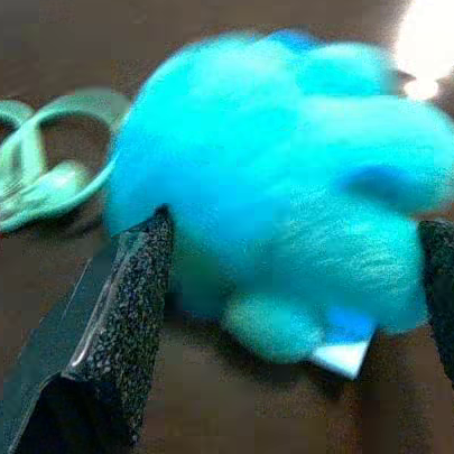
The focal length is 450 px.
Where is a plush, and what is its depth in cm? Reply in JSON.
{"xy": [288, 219], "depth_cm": 9.5}
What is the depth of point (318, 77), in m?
0.110
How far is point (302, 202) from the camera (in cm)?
9.5
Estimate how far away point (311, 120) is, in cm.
9.9
